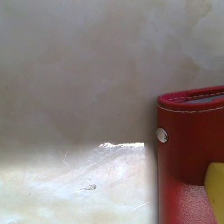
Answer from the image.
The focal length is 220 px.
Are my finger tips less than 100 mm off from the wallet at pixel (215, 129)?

Yes

